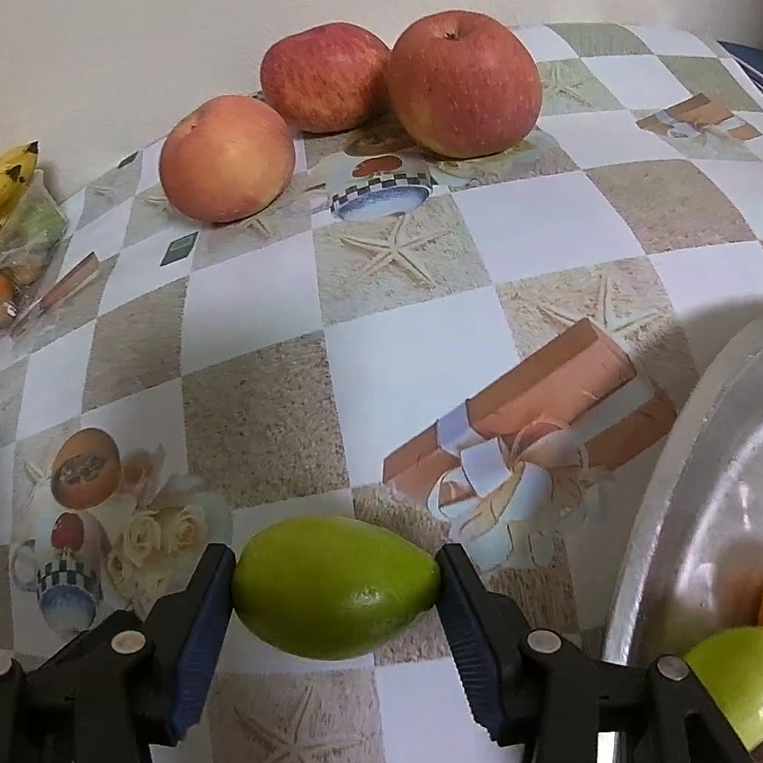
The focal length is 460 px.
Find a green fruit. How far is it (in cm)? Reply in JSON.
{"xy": [317, 585], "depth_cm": 10.2}
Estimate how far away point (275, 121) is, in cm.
19.0
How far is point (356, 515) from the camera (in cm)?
15.3
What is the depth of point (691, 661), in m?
0.085
